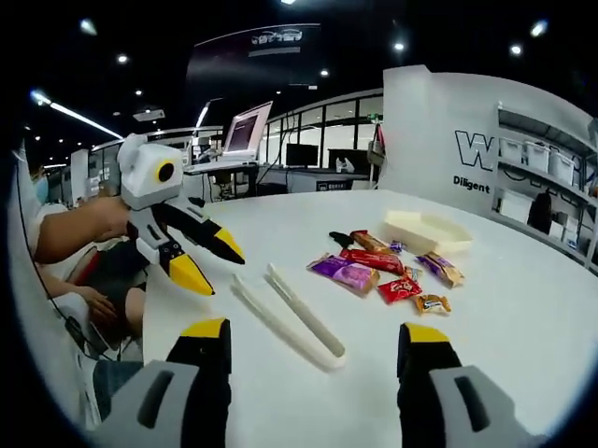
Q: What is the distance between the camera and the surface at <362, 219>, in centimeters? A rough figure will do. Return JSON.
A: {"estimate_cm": 47}
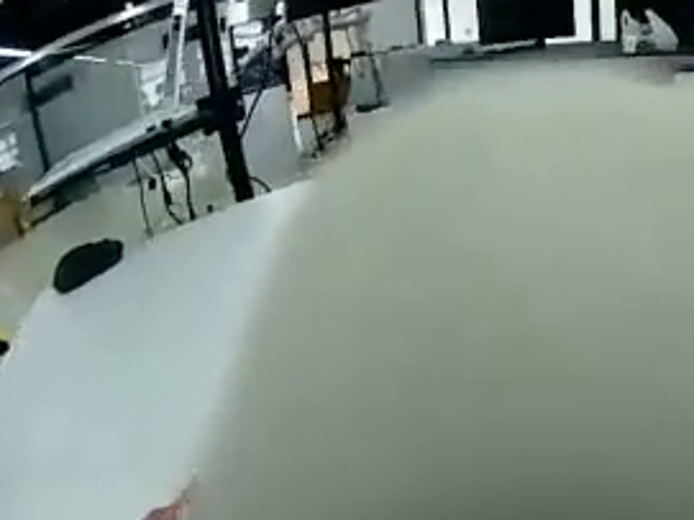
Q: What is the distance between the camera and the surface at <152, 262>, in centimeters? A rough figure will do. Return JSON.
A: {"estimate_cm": 55}
